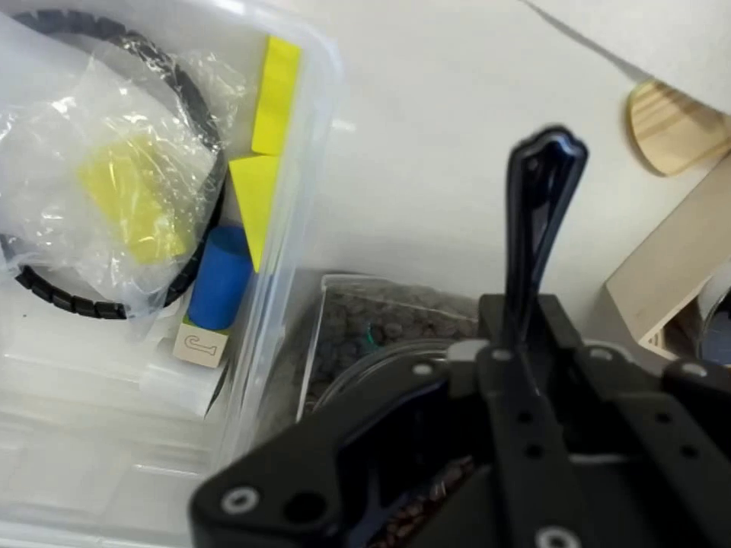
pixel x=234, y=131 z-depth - 30.8 cm
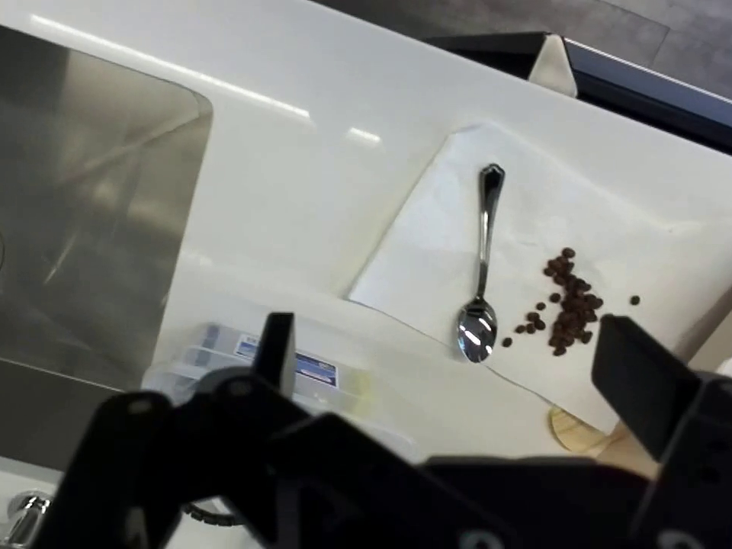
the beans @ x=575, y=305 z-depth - 48.4 cm
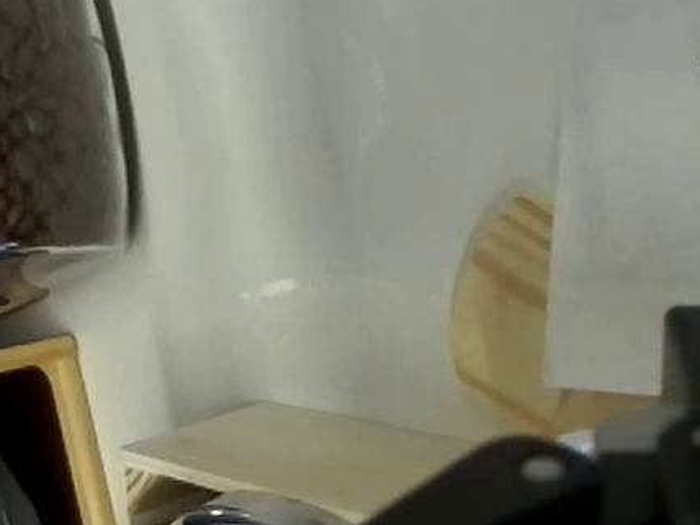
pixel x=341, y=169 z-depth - 37.2 cm
